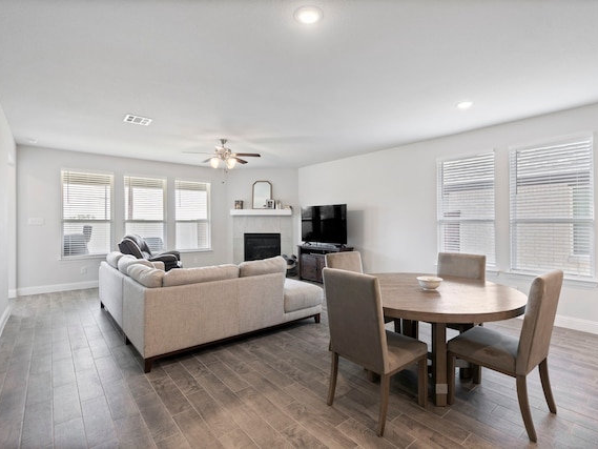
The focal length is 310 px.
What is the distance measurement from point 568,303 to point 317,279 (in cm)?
383

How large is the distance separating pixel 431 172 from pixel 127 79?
4.18 m

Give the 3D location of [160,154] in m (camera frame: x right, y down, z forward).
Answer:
(-2.62, -1.33, 5.96)

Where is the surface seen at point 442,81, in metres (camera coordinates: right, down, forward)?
(1.34, -1.33, 2.87)

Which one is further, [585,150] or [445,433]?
[585,150]

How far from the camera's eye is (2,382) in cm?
253

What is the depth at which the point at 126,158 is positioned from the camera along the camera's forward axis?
6.33 m

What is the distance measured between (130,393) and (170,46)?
8.52 ft

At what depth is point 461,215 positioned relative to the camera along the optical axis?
14.8ft

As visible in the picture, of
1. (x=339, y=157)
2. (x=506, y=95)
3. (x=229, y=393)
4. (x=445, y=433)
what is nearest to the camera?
(x=445, y=433)

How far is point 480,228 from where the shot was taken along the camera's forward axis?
434cm

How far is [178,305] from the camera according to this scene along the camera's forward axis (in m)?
2.83

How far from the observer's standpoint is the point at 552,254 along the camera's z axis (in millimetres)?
3682

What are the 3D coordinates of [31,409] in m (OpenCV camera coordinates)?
(-1.82, 1.26, 2.17)

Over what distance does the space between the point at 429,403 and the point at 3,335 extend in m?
4.36

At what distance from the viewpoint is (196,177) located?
7.21 m

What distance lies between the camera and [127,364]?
9.28 ft

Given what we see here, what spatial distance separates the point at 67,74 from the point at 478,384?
170 inches

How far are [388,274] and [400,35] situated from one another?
2036mm

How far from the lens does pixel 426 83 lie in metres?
2.92

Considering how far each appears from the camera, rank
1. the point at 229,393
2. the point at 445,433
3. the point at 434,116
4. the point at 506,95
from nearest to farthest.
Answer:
the point at 445,433, the point at 229,393, the point at 506,95, the point at 434,116

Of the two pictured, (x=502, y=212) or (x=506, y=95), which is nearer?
(x=506, y=95)
